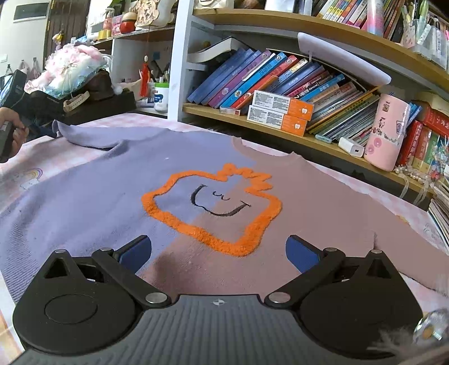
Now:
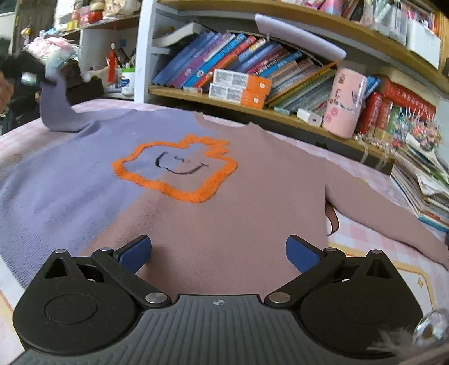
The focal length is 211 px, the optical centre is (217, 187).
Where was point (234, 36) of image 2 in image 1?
[274, 54]
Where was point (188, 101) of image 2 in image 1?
[224, 123]
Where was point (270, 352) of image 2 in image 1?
on the gripper
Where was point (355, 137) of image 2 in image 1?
[396, 169]
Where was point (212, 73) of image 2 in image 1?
[251, 94]
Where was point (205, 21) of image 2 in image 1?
[244, 37]
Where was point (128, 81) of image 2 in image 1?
[161, 96]
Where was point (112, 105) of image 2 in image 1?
[143, 121]
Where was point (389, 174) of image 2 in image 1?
[427, 210]
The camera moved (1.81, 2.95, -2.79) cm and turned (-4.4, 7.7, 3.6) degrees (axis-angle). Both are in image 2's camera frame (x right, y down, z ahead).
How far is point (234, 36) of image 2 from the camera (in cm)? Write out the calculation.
Same point in image 1: (274, 54)
Lens distortion: too large to triangulate
Estimated depth: about 46.2 cm
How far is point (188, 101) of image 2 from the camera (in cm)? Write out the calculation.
Same point in image 1: (224, 123)
Lens distortion: too large to triangulate
Estimated depth: about 58.1 cm
